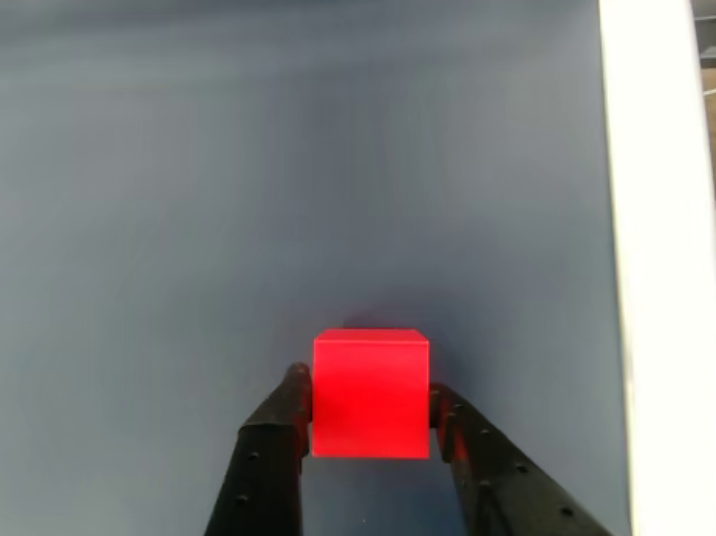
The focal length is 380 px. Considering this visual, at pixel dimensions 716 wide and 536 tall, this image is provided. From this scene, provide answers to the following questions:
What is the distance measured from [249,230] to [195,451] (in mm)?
104

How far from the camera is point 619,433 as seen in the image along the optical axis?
148 mm

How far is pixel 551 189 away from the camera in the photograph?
0.522ft

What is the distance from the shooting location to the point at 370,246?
0.553 ft

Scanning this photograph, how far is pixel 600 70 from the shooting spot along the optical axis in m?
0.161

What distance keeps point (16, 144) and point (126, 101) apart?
67 millimetres

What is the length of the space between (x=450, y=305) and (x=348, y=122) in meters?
0.094

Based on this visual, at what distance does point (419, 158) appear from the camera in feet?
0.552

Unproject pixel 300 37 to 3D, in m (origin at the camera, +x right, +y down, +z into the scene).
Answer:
(-0.027, -0.108, 0.180)

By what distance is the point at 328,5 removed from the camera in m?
0.179

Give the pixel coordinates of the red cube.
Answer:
[368,393]

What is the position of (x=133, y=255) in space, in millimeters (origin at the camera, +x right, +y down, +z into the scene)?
(-109, -6, 185)

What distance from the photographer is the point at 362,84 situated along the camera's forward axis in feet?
0.572

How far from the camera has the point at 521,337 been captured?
15.6 centimetres

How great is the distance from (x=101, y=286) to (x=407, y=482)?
0.168m
